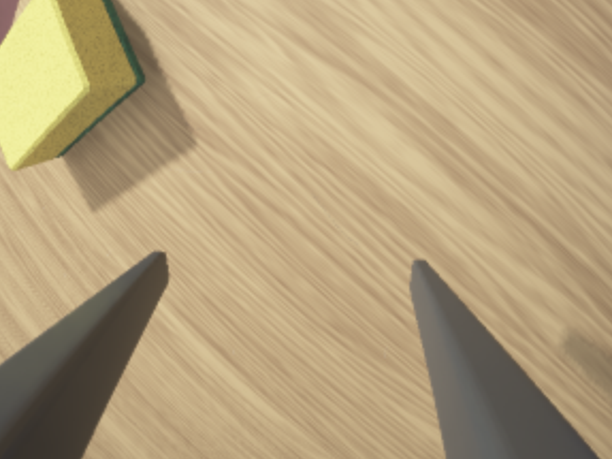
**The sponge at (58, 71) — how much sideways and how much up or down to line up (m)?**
left: 0.114; up: 0.048

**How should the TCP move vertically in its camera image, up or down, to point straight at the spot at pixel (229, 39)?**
up

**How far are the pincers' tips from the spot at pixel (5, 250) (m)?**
0.335

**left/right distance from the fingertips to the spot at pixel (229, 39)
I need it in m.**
left: 0.033

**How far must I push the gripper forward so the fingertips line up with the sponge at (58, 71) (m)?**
0.081

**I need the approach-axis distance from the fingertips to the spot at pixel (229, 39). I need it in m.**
0.091

